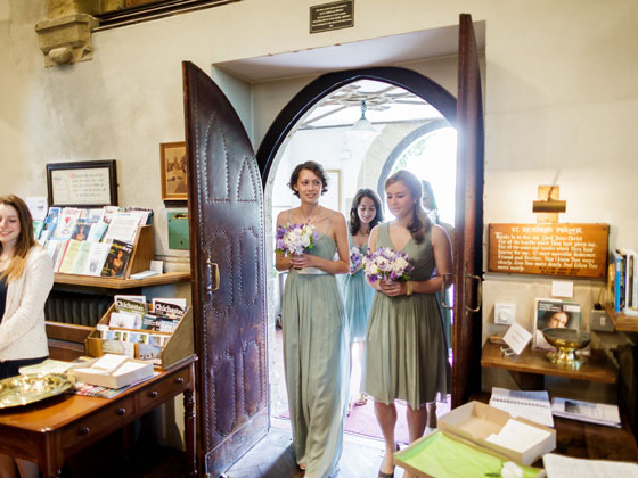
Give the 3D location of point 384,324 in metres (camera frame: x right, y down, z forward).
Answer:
(0.39, 0.52, 2.92)

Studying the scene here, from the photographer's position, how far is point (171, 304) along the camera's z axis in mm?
2996

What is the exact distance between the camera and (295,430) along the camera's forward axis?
3.21m

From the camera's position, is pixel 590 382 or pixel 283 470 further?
pixel 283 470

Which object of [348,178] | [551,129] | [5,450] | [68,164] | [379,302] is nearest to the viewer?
[5,450]

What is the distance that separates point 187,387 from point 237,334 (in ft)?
1.66

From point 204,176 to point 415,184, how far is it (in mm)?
1238

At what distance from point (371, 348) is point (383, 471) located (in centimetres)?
79

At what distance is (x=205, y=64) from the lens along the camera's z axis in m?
3.19

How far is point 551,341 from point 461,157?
37.2 inches

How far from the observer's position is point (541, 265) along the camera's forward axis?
7.98ft

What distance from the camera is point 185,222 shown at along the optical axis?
10.8 ft

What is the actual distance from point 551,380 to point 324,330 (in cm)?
130

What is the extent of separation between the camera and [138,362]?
2.56 m

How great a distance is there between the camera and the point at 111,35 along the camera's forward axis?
3436 mm

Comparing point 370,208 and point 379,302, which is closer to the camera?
point 379,302

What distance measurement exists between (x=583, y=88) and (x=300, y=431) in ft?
8.50

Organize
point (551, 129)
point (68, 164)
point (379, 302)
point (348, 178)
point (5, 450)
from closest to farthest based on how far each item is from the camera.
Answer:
point (5, 450)
point (551, 129)
point (379, 302)
point (68, 164)
point (348, 178)

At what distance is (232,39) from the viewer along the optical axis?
10.1 ft

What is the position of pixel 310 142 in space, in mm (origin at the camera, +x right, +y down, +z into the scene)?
(-152, -1696, 8553)

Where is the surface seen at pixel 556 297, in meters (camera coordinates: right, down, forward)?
(1.18, 0.29, 2.43)

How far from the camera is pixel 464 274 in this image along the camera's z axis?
6.79 ft

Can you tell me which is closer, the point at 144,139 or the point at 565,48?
the point at 565,48
